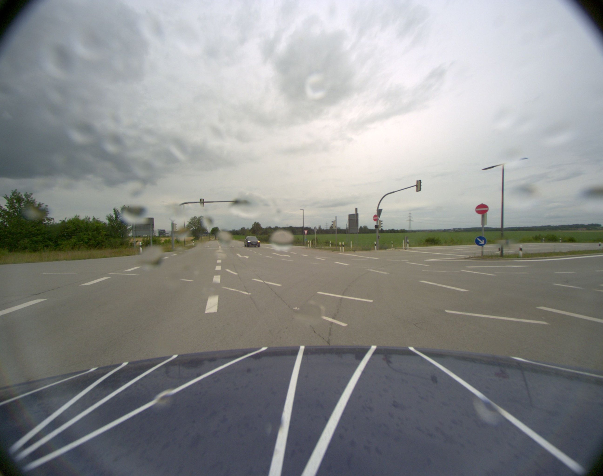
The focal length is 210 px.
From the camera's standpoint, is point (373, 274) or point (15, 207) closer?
point (373, 274)

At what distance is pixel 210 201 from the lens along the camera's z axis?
85.8ft

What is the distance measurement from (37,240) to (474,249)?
47459 millimetres

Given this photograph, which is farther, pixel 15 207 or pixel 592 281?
pixel 15 207

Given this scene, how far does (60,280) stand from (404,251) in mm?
24714

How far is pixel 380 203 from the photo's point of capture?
924 inches

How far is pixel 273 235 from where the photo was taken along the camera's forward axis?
6610 centimetres

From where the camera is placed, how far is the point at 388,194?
22350mm

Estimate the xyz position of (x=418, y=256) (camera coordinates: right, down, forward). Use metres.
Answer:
(9.66, 1.38, 17.61)

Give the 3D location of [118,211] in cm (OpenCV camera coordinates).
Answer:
(-2445, -381, 2816)

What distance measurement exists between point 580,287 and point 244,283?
11385 mm

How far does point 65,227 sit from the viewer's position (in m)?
23.8

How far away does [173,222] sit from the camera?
2467cm

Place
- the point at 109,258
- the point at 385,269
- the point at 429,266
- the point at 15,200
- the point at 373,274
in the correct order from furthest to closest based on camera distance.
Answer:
the point at 15,200
the point at 109,258
the point at 429,266
the point at 385,269
the point at 373,274

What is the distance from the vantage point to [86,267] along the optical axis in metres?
11.5

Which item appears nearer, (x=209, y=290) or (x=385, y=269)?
(x=209, y=290)

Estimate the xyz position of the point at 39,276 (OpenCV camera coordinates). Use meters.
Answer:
(-11.41, 1.54, 9.19)

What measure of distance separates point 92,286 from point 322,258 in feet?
40.6

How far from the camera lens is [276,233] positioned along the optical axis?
209ft

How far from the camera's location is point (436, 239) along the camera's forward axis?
121 ft

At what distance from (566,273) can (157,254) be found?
2771 cm

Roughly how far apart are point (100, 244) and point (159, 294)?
28987mm

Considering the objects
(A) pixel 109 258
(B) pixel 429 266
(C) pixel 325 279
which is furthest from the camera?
(A) pixel 109 258
